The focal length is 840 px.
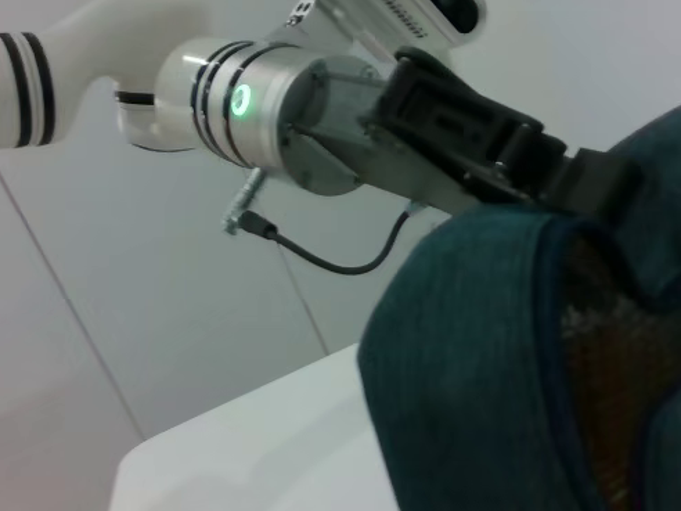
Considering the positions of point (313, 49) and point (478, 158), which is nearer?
point (478, 158)

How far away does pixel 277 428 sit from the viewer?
25.96 inches

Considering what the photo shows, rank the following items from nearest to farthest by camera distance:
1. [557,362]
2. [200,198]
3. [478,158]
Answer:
[557,362], [478,158], [200,198]

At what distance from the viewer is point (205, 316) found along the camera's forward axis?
130.2 cm

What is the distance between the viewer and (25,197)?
4.038ft

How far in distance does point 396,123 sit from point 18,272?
1129mm

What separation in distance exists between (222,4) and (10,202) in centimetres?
42.8

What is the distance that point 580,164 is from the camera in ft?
0.84

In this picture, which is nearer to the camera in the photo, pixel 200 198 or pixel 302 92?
pixel 302 92

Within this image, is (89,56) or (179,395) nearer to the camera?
(89,56)

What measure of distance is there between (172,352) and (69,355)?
16.5cm

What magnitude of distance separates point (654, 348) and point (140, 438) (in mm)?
1240

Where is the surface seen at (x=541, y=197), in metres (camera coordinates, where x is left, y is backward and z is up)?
(-0.063, -0.263, 0.018)

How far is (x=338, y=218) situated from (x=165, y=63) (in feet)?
2.70

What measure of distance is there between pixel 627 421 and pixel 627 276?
4.0 cm

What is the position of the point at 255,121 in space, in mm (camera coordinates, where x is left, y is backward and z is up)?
(37, -370, 59)

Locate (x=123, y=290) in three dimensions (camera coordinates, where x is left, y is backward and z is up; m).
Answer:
(0.331, -1.281, -0.053)

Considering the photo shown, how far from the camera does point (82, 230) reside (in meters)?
1.25

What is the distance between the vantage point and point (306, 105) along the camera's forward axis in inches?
14.14

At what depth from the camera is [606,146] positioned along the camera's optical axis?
0.87 m

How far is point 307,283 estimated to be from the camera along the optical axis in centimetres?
129.2

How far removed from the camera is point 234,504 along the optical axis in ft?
1.85

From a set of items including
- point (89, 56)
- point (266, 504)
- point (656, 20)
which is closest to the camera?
point (89, 56)
